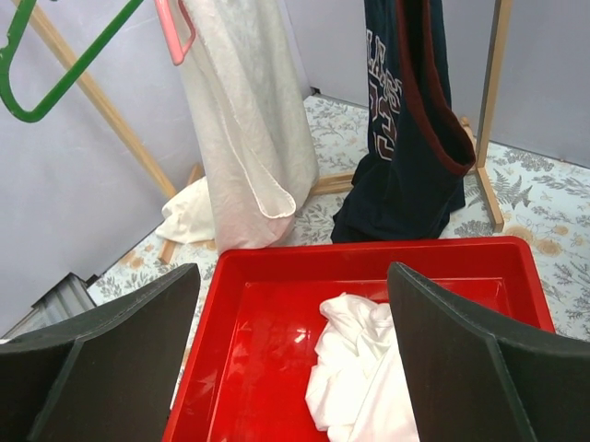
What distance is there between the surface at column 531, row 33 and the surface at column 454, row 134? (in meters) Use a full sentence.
The actual distance between the surface at column 531, row 33 and the surface at column 454, row 134 is close to 0.326 meters.
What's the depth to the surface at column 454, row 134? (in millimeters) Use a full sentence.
The camera sees the surface at column 454, row 134 at a depth of 358 millimeters.
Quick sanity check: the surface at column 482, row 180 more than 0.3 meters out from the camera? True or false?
True
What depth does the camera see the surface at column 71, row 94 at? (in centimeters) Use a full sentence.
The distance from the camera to the surface at column 71, row 94 is 63.0 centimeters.
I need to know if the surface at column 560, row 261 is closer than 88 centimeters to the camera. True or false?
True
